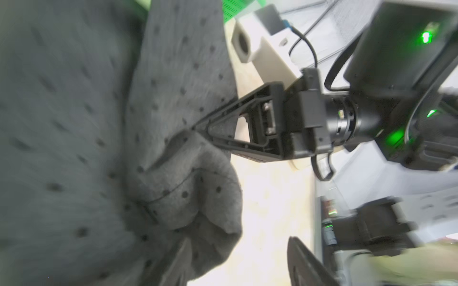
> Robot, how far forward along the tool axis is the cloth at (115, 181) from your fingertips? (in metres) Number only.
0.021
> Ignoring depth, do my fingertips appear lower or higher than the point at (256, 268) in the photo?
higher
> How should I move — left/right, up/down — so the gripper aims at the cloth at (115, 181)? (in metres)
left: 0.076 / up: 0.024
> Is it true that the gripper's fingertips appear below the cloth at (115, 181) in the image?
yes
